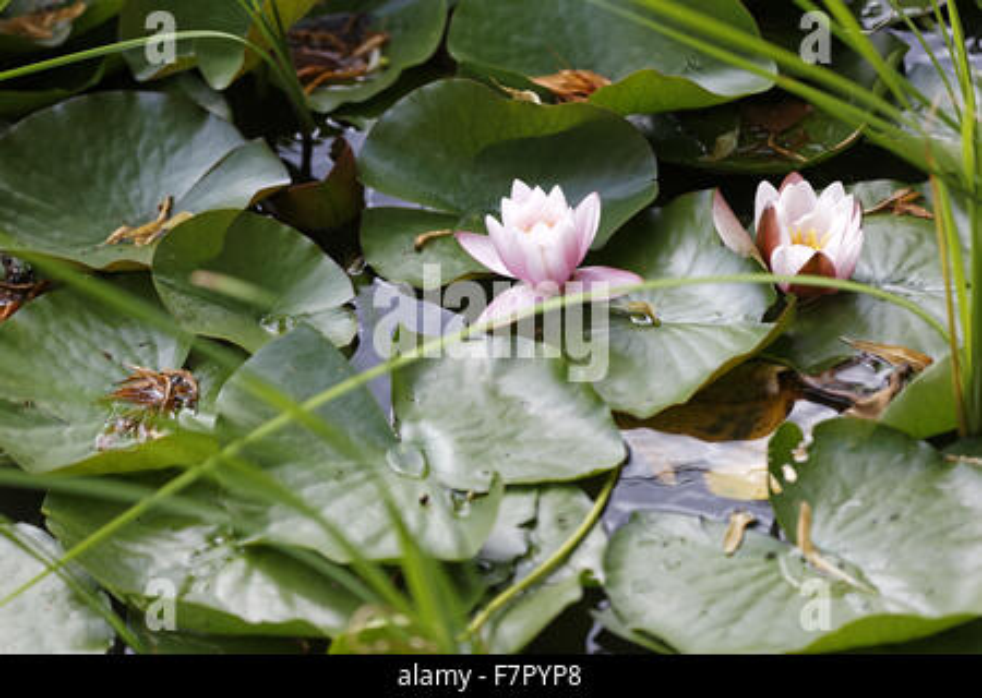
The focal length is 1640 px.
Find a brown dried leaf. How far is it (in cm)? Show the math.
Position in the image: (572, 83)
Endpoints: (533, 81), (609, 83)
Size in the image = sqrt((609 - 533)^2 + (83 - 81)^2) = 76 px
True size: about 5.3 cm
Depth = focal length * true size / size in the image = 1640 * 5.3 / 76 = 114.4 cm
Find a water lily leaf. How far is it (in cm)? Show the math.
Position in the image: (201, 570)
Endpoints: (44, 511), (345, 620)
Size in the image = sqrt((345 - 44)^2 + (620 - 511)^2) = 320 px
True size: about 17.5 cm
Depth = focal length * true size / size in the image = 1640 * 17.5 / 320 = 89.7 cm
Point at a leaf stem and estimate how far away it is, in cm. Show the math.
Position in the image: (548, 561)
Endpoints: (465, 640), (618, 478)
Size in the image = sqrt((618 - 465)^2 + (640 - 478)^2) = 223 px
True size: about 12.1 cm
Depth = focal length * true size / size in the image = 1640 * 12.1 / 223 = 89.0 cm
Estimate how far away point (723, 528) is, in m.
0.91
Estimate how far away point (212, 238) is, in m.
1.05
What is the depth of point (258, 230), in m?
1.06
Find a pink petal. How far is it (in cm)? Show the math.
Position in the image: (603, 280)
Endpoints: (568, 284), (642, 280)
Size in the image = sqrt((642 - 568)^2 + (284 - 280)^2) = 74 px
True size: about 4.7 cm
Depth = focal length * true size / size in the image = 1640 * 4.7 / 74 = 104.2 cm
